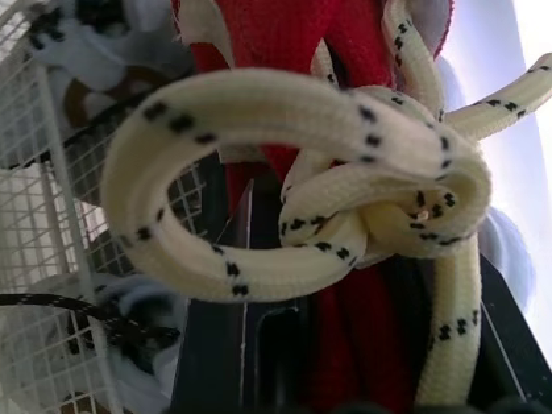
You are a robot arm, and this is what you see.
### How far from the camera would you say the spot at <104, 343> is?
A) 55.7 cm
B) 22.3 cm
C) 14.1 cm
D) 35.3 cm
B

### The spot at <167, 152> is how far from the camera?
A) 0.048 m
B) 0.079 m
A

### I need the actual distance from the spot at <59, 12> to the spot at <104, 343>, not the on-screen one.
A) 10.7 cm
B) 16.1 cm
B

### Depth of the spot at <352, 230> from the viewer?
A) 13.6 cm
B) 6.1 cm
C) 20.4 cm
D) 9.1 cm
B

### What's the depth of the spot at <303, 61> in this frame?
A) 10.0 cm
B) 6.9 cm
B

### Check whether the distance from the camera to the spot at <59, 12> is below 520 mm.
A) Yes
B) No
A

